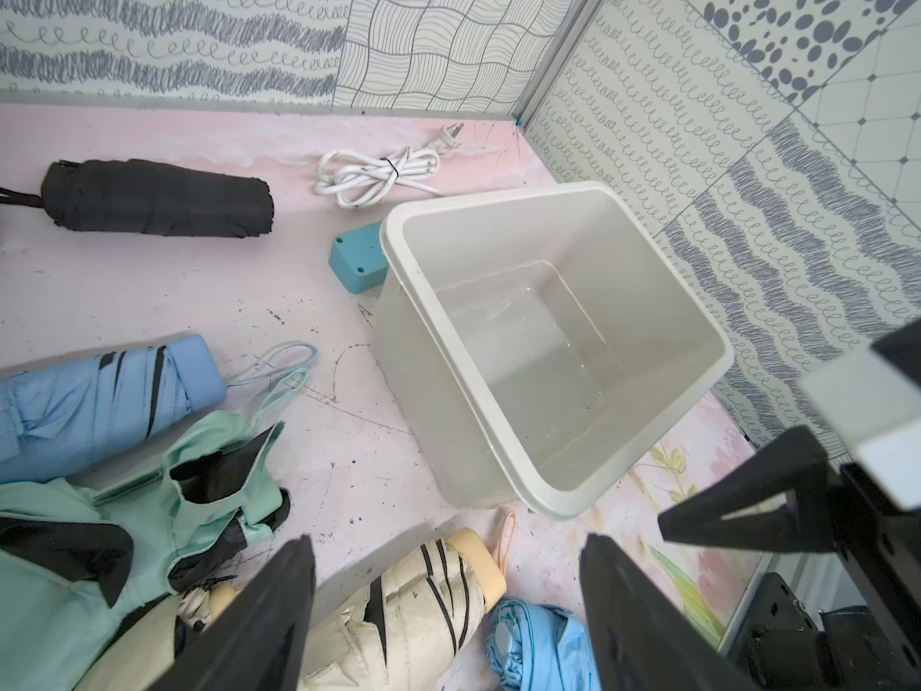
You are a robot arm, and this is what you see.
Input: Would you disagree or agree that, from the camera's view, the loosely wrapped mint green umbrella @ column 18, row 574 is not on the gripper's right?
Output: Agree
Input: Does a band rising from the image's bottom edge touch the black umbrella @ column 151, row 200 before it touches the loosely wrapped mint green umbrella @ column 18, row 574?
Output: No
